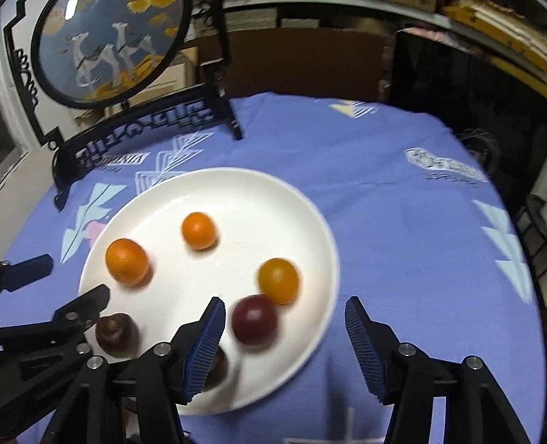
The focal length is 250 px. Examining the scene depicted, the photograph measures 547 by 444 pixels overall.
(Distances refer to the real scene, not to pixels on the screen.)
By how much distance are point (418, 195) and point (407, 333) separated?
180 mm

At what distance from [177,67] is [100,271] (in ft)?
3.589

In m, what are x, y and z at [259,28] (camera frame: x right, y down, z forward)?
(-0.072, -0.825, 0.802)

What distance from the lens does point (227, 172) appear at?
0.919 feet

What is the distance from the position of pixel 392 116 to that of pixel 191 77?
957mm

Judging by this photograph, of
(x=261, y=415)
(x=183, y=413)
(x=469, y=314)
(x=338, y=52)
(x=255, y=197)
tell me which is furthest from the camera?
(x=338, y=52)

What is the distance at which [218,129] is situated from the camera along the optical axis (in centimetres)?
44.1

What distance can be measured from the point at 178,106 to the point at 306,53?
0.737 metres

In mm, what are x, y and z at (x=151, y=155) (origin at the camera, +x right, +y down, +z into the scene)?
(-224, -124, 399)

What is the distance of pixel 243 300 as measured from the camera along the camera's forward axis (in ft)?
0.556

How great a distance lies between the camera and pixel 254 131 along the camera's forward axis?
415 mm

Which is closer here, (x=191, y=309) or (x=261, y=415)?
(x=261, y=415)

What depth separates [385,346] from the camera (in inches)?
2.83

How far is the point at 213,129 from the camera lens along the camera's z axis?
1.451ft

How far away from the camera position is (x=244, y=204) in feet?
0.896

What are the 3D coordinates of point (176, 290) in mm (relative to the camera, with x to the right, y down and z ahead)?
(-93, 63, 214)

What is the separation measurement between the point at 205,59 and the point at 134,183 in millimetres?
909

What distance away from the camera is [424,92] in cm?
76.0

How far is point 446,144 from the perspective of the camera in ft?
1.184

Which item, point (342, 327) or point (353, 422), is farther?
point (342, 327)

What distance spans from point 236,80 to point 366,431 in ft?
3.960

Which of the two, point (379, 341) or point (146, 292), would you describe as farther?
point (146, 292)

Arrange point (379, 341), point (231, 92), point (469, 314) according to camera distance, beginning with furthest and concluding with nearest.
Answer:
point (231, 92)
point (469, 314)
point (379, 341)
